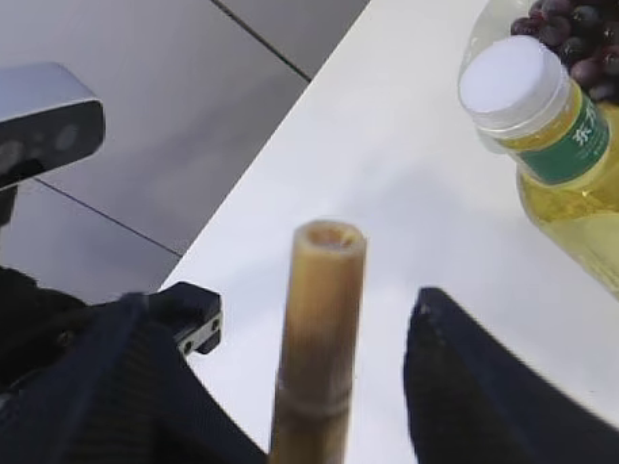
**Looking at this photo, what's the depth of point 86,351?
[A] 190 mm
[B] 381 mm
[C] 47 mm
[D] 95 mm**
D

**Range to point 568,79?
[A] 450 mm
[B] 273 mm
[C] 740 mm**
B

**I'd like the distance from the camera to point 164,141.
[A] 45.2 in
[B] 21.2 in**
A

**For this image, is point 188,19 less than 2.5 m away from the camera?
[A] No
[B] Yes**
B

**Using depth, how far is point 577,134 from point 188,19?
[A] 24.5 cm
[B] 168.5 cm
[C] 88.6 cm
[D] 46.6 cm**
C

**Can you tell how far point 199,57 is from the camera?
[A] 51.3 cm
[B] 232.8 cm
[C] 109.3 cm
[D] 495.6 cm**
C

